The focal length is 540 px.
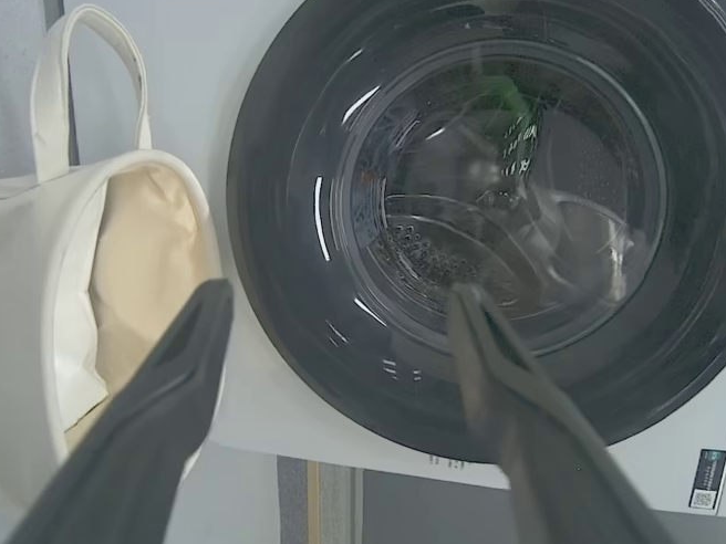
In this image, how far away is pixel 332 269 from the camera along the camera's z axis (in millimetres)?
551

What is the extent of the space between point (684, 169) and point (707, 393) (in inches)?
8.34

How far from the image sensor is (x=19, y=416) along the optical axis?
0.352m

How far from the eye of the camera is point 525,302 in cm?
53.7

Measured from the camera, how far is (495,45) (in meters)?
0.476

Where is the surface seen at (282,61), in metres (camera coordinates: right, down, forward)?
(-0.068, -0.181, 0.459)

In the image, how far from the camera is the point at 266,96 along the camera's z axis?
469 millimetres

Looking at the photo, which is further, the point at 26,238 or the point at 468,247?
the point at 468,247

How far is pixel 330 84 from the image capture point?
1.608 feet

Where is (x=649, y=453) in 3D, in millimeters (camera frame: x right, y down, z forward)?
(275, 175, 532)

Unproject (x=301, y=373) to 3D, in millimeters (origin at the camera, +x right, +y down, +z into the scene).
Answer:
(-60, 101, 551)

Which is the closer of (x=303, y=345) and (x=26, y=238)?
(x=26, y=238)

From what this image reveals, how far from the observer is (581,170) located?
0.503 meters

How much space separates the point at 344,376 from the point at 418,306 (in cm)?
10.2

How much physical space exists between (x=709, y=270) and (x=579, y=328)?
0.119m

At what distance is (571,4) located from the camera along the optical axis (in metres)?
0.436

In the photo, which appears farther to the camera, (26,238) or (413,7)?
(413,7)

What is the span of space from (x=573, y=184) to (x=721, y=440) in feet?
0.906

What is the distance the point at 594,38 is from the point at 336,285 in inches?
12.78

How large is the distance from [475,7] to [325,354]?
0.354m

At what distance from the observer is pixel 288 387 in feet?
1.992
